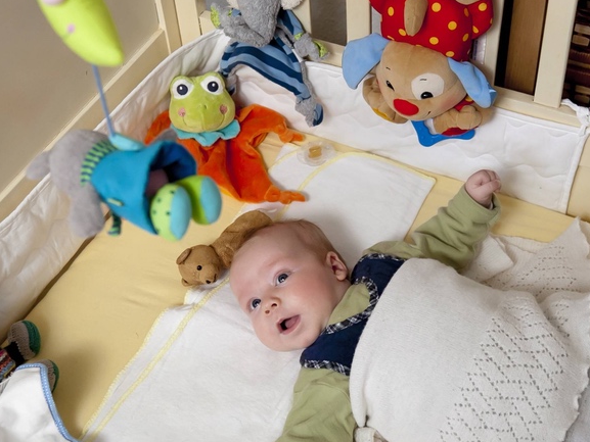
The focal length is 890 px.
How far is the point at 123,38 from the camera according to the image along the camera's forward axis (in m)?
1.67

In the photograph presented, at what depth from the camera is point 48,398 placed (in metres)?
1.29

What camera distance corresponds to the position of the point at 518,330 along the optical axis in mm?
1236

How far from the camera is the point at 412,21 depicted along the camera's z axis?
1342 mm

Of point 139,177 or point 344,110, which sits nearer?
point 139,177

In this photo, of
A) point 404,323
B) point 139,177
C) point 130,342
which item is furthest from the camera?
point 130,342

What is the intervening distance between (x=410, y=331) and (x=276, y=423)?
267mm

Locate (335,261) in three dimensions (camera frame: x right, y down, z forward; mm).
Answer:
(66, 66, 1427)

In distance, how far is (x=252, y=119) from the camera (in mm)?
1756

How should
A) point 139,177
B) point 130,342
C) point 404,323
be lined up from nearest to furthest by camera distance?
point 139,177
point 404,323
point 130,342

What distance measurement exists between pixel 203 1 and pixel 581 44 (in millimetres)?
729

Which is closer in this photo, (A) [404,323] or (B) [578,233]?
(A) [404,323]

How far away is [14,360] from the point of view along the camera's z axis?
140 cm

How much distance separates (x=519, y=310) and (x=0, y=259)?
2.64ft

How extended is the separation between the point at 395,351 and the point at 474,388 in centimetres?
12

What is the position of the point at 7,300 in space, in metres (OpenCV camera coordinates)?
(-0.46, 0.13, 1.47)

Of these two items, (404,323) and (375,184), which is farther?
(375,184)

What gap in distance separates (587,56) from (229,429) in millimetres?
857

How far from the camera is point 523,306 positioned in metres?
1.27

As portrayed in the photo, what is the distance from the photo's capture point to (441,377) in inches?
47.7

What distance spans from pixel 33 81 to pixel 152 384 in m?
0.52

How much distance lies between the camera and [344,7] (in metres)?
1.95

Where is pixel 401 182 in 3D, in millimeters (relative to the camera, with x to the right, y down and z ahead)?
(202, -74, 1670)
